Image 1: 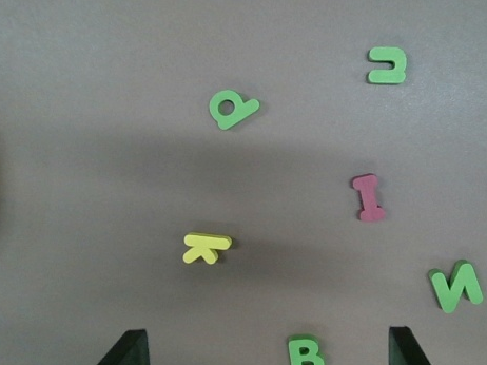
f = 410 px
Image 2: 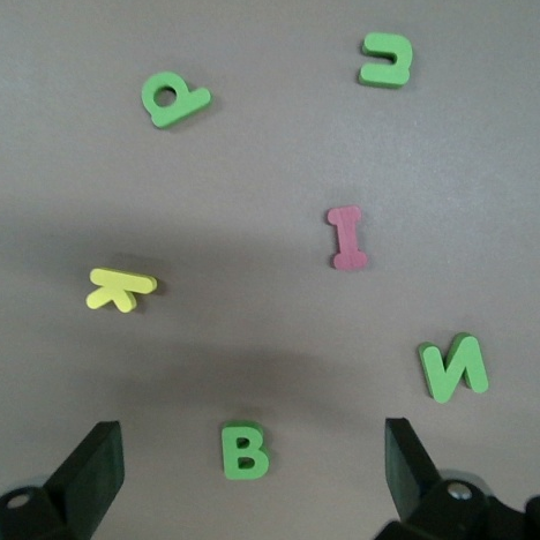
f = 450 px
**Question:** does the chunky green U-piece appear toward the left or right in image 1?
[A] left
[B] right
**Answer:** B

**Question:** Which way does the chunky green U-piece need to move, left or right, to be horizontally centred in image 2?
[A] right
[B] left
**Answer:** B

